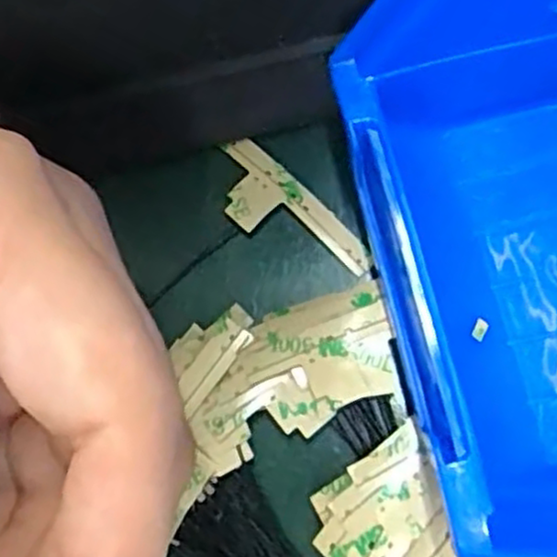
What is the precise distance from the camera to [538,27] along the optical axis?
0.148 meters

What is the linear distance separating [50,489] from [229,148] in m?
0.100

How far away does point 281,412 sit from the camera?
0.570 ft

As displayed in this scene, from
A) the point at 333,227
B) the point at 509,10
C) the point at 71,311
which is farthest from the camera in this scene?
the point at 333,227

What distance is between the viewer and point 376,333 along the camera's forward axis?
174 millimetres

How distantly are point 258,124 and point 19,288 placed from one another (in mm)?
102

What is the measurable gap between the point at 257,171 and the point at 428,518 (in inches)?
3.64

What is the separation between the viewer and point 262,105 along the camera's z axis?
7.25 inches

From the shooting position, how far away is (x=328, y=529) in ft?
0.541

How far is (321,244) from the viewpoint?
0.187 meters

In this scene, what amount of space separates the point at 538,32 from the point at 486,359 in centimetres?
7.3

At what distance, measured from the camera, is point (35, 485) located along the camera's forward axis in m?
0.131

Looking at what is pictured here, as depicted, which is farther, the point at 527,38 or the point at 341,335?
the point at 341,335

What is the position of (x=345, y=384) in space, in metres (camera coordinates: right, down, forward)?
(0.016, 0.024, 0.173)

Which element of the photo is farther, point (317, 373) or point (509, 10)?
point (317, 373)

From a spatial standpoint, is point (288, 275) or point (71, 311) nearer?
point (71, 311)

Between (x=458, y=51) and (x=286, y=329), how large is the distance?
7.5 centimetres

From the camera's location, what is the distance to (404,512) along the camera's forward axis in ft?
0.532

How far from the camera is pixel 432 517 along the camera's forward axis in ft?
0.528

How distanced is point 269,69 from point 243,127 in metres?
0.023

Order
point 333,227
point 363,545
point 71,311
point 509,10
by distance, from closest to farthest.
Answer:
1. point 71,311
2. point 509,10
3. point 363,545
4. point 333,227

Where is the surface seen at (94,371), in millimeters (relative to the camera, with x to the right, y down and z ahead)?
(-25, 13, 102)

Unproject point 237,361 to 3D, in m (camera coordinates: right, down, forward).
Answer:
(-0.010, 0.019, 0.177)
